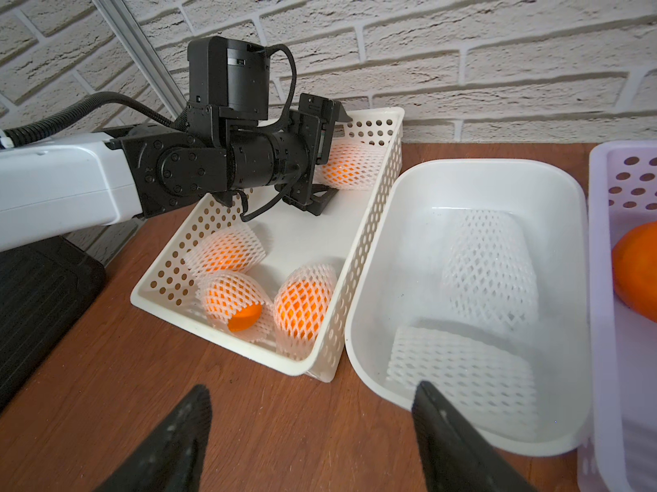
Of the pair the surface at column 365, row 312 and the surface at column 197, row 427, the one farther out is the surface at column 365, row 312.
Between the surface at column 433, row 35 and the surface at column 444, row 150, the one that lies farther from the camera is the surface at column 444, row 150.
Judging by eye, the surface at column 405, row 94 is 0.43 metres from the camera.
The estimated depth of the surface at column 55, row 266 from the camera is 0.41 metres.
